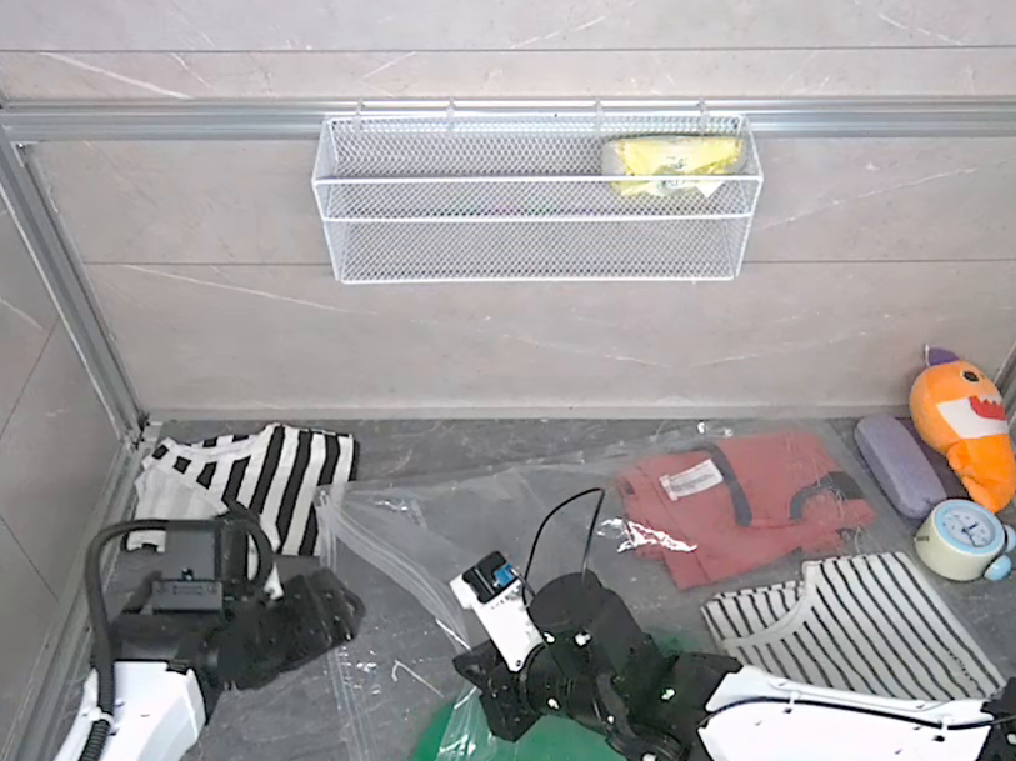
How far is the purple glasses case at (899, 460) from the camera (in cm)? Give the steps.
Opposite edges: (861, 415), (937, 506)
Actual span ≈ 15.4 cm
Span in pixels = √((937 − 861)² + (506 − 415)²) = 119 px
Focal length ≈ 910 px
Distance from the camera = focal length × actual span / span in pixels = 910 × 15.4 / 119 = 117.8 cm
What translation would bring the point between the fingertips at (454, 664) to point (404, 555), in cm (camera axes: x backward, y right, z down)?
-5.5, -5.3, -9.6
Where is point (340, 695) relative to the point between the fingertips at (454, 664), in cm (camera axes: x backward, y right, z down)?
-13.0, -13.0, 5.8
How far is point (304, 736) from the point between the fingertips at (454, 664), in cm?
22.0
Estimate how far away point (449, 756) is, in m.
0.832
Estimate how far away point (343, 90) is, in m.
0.930
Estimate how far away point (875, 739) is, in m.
0.525
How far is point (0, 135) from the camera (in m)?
0.934
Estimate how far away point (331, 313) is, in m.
1.150
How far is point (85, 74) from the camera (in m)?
0.920
